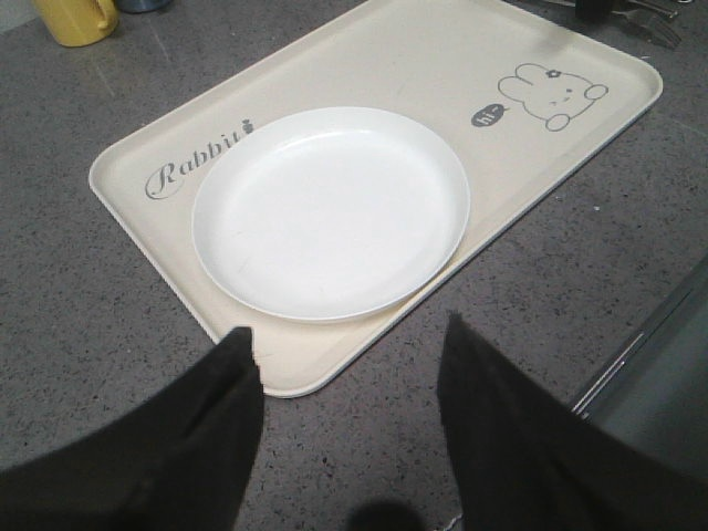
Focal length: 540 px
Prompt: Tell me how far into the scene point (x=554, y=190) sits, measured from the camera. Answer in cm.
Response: 36.6 centimeters.

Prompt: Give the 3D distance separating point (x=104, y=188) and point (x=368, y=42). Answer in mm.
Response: 258 millimeters.

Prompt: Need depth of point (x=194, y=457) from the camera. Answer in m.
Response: 0.076 meters.

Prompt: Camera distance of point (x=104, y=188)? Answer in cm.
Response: 40.6 centimeters.

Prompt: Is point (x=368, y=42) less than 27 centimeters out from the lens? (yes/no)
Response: No.

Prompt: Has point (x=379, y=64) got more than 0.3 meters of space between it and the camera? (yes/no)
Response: Yes.

